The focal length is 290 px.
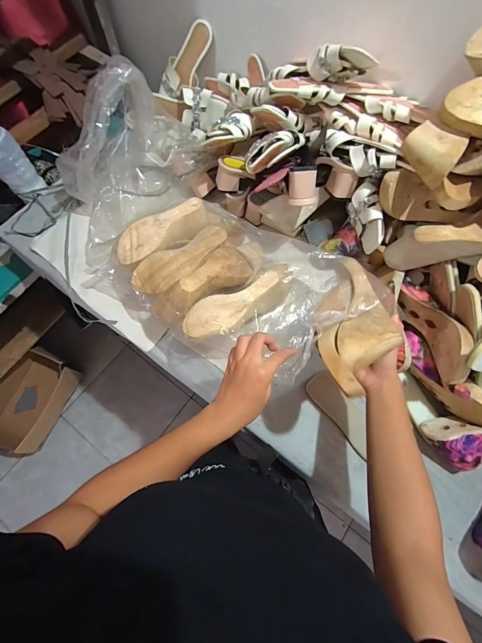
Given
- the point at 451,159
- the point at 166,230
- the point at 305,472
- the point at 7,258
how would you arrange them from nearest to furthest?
the point at 451,159, the point at 305,472, the point at 166,230, the point at 7,258

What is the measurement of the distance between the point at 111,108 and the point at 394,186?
21.83 inches

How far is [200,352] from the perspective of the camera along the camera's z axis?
0.606m

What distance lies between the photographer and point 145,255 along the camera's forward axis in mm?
572

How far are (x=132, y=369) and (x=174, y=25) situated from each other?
1.281 metres

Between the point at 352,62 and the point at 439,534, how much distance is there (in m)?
0.741

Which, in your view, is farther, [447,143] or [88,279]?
[88,279]

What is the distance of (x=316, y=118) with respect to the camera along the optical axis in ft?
2.232

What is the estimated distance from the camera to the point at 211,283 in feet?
1.773

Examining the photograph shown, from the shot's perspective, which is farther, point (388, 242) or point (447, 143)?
point (388, 242)

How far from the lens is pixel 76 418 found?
127.9 centimetres

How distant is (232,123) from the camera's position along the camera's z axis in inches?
23.99

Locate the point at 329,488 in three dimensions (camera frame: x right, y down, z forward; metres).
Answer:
(0.157, 0.297, 0.522)

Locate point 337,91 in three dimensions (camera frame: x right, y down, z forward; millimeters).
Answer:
(189, -450, 575)

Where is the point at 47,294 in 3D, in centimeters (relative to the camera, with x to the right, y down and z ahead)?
(-78.8, -11.2, 120.1)

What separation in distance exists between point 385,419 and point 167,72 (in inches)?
37.72

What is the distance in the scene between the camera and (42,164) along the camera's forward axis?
2.989 ft

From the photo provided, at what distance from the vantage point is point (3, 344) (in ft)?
3.922

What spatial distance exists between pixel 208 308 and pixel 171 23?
0.967 meters

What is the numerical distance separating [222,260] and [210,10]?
0.657 m

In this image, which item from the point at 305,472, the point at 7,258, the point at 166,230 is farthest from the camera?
the point at 7,258

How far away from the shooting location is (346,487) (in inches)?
20.49

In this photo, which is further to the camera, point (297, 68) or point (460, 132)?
point (297, 68)
